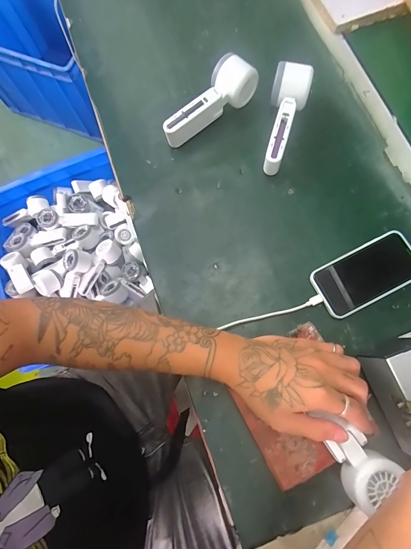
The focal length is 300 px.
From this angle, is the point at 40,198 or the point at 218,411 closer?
the point at 218,411

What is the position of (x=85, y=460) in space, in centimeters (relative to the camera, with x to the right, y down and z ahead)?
(-13.8, 21.2, 33.8)

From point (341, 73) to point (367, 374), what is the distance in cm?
47.2

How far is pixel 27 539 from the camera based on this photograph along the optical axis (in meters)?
0.223

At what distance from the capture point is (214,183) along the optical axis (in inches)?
18.14

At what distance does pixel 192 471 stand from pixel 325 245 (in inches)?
17.58

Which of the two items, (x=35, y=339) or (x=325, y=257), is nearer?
(x=35, y=339)

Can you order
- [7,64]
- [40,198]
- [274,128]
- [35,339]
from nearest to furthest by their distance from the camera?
1. [35,339]
2. [274,128]
3. [40,198]
4. [7,64]

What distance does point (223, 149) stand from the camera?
1.569 ft

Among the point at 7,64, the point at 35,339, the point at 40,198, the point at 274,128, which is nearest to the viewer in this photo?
the point at 35,339

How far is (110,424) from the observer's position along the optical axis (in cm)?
42.6

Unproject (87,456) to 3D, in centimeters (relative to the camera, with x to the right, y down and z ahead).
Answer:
(-13.8, 21.2, 34.5)

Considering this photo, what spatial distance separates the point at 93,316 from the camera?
327 millimetres

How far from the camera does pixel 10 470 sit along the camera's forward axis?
0.244 m

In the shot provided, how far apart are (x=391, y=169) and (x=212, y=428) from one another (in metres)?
0.453

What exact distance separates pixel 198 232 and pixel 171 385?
1.097ft

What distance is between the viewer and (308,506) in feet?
1.147

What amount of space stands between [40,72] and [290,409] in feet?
4.417

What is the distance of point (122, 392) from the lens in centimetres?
52.8

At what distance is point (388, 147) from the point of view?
17.84 inches

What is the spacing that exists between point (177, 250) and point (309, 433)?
0.276 meters

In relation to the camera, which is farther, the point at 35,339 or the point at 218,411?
the point at 218,411

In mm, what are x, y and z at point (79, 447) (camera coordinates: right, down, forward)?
(-144, 199, 339)
